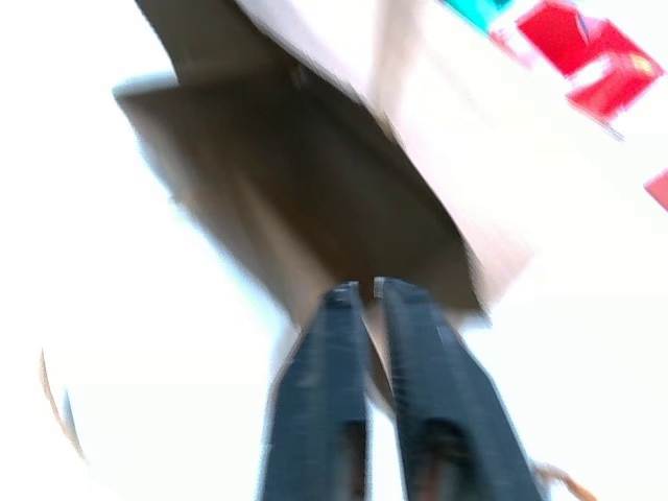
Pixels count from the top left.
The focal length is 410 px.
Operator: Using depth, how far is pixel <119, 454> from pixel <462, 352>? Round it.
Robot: About 14 cm, straight-line.
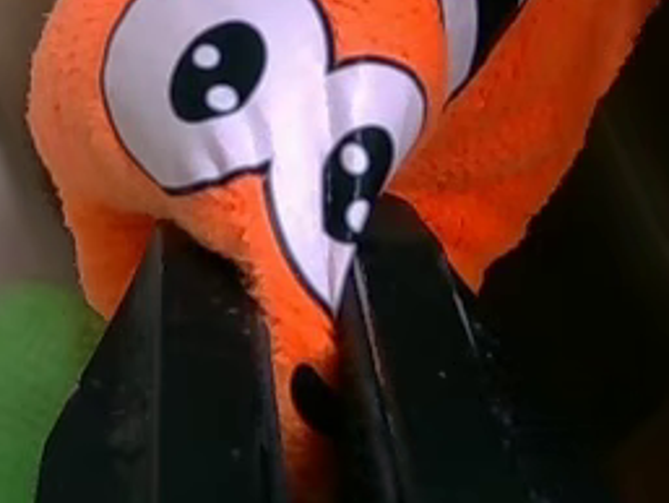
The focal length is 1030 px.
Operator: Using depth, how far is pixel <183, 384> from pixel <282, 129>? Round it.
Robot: About 2 cm, straight-line.
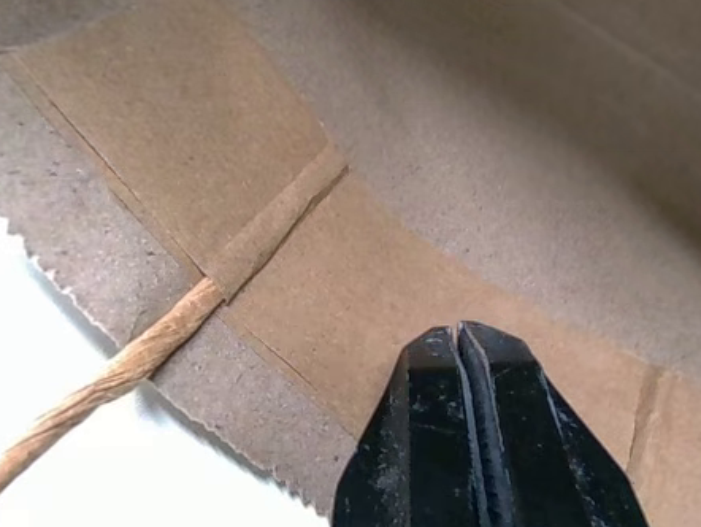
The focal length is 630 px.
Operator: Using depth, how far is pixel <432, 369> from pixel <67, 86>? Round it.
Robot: About 7 cm, straight-line.
